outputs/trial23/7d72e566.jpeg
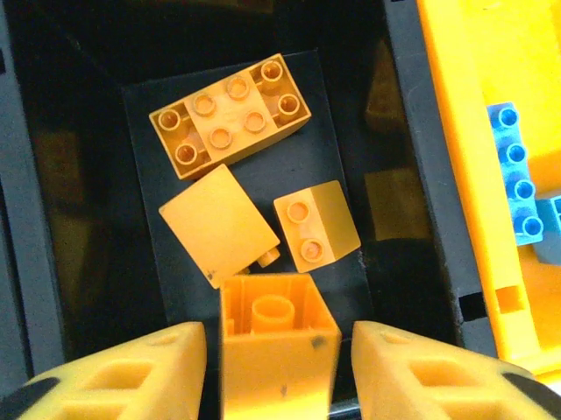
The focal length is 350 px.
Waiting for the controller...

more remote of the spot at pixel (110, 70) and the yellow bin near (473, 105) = The spot at pixel (110, 70)
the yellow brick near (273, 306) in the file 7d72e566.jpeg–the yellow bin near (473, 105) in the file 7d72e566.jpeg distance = 0.079 m
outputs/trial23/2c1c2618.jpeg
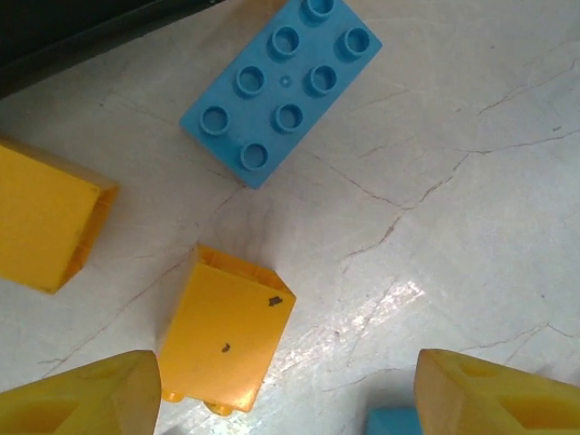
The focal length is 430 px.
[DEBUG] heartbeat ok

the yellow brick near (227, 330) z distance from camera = 0.123 m
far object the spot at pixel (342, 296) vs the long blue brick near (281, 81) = The spot at pixel (342, 296)
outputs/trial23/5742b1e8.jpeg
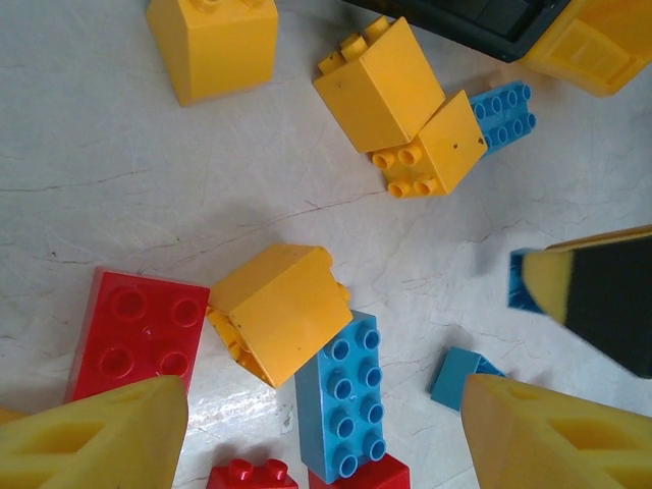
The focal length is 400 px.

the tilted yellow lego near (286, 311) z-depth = 0.131 m
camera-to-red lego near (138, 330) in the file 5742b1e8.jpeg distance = 0.115 m
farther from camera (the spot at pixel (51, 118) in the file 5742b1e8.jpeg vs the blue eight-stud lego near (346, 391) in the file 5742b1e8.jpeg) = The blue eight-stud lego near (346, 391) in the file 5742b1e8.jpeg
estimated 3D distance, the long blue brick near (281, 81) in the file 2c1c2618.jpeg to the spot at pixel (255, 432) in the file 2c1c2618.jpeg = 0.129 m
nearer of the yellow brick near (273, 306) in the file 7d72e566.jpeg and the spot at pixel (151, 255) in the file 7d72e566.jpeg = The yellow brick near (273, 306) in the file 7d72e566.jpeg
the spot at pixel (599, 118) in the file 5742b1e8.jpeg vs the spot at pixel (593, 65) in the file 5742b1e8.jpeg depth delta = 0.096 m
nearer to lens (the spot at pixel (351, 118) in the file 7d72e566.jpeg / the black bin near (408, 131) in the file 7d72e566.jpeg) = The black bin near (408, 131) in the file 7d72e566.jpeg
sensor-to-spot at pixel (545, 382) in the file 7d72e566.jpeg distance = 0.130 m
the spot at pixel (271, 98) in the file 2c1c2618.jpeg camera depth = 0.131 m
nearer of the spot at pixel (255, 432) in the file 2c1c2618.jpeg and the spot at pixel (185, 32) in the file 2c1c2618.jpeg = The spot at pixel (185, 32) in the file 2c1c2618.jpeg
